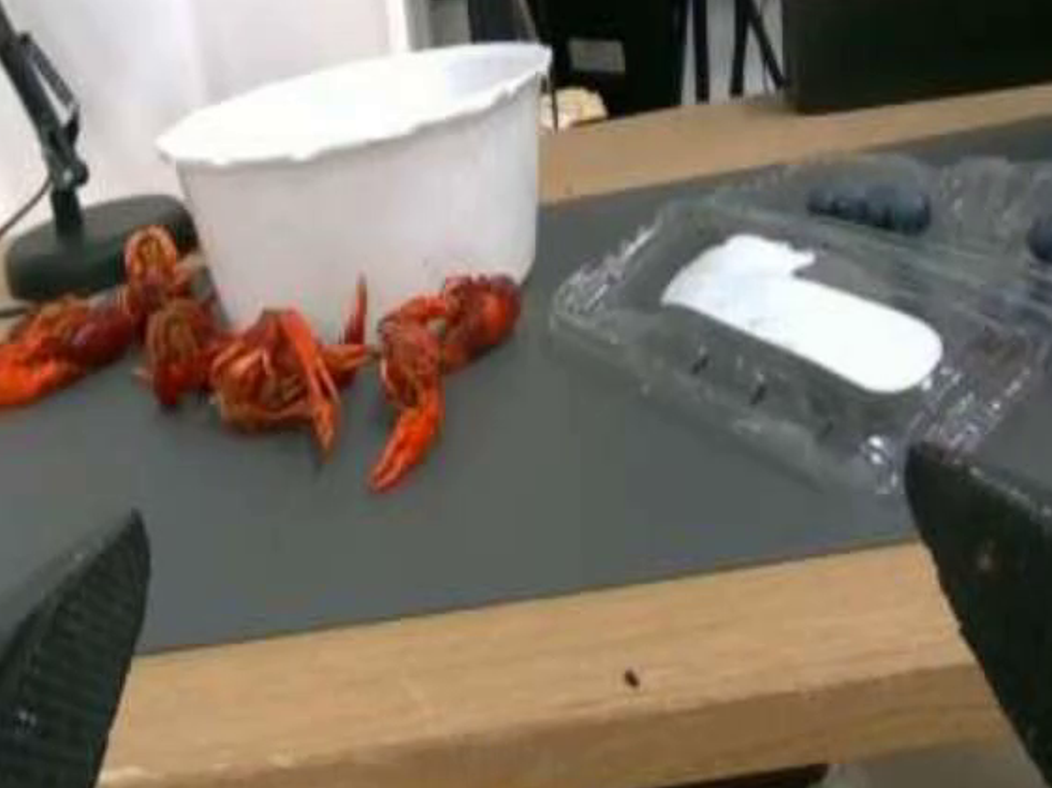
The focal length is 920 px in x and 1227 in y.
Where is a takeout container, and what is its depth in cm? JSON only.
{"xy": [386, 169], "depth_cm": 43.2}
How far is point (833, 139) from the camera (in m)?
0.674
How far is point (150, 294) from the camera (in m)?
0.558
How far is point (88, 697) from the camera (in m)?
0.099
